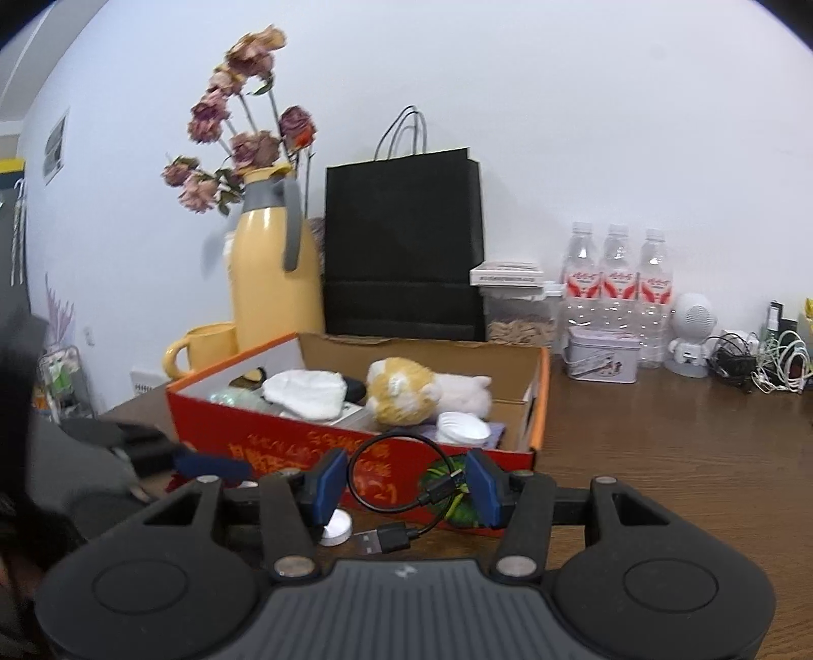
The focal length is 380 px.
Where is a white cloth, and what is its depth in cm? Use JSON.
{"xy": [304, 393], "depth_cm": 32.5}
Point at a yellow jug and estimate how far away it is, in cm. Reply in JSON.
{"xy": [274, 274], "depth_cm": 48.5}
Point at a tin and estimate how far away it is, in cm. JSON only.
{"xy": [601, 358], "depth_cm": 47.7}
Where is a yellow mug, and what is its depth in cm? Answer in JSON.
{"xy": [202, 350], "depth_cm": 52.6}
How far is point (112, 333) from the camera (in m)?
1.12
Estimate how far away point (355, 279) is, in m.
0.60
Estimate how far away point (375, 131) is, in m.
0.62
